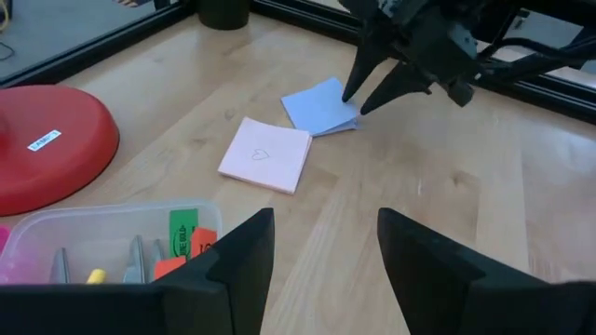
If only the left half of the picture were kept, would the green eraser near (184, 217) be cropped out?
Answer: no
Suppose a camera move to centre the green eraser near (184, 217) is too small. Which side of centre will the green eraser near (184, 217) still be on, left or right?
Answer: left
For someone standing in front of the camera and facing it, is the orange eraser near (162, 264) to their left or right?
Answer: right
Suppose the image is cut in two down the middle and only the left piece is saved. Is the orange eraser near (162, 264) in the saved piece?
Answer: yes
